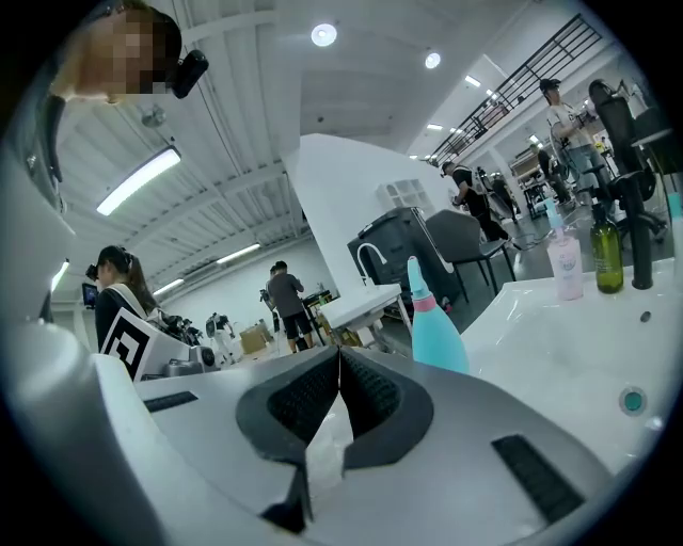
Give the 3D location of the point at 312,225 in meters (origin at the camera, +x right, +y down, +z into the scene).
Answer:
(-0.315, -0.473, 1.675)

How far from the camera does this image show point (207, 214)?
88.58 inches

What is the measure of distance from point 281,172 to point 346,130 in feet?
14.973

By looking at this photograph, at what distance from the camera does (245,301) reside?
165.33 inches

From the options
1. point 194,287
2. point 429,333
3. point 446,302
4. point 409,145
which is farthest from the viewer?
point 409,145

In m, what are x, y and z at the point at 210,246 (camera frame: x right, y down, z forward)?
(-3.117, -0.548, 3.224)

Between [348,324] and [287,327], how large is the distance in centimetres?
195.3

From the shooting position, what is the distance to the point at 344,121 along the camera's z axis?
4.256 m

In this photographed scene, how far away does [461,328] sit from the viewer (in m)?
0.936

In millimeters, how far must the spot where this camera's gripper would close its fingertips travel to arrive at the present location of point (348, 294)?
1412

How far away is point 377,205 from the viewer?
2685 millimetres

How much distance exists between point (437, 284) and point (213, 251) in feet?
14.310

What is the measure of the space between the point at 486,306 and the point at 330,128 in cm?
617.2

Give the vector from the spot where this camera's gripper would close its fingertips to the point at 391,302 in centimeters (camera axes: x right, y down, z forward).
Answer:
(29.6, 13.8, 81.0)

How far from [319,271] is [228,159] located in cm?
345.4

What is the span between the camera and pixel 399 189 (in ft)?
8.691

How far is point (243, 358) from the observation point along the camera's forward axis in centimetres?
351.4

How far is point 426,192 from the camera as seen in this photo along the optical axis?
2.836 m

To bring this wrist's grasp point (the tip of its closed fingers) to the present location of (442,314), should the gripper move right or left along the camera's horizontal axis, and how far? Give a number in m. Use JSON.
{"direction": "right", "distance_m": 0.146}

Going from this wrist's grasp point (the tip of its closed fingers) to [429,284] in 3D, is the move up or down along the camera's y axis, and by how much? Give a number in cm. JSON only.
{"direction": "down", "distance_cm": 6.6}

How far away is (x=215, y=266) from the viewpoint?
151.93 inches

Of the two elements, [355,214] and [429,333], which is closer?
[429,333]

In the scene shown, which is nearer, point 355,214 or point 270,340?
point 355,214

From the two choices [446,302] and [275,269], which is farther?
[275,269]

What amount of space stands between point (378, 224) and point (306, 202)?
841 millimetres

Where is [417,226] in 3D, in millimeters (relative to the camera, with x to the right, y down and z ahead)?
(688, -392, 1362)

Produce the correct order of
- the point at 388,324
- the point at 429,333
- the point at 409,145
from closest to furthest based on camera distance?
the point at 429,333 → the point at 388,324 → the point at 409,145
